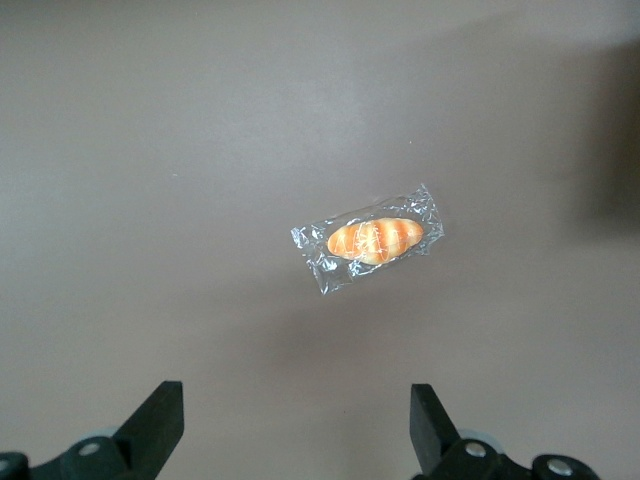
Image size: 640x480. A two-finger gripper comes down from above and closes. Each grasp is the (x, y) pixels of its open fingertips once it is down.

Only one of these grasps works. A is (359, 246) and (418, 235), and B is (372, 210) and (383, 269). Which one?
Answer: B

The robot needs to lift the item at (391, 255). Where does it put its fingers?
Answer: [[371, 211], [384, 268]]

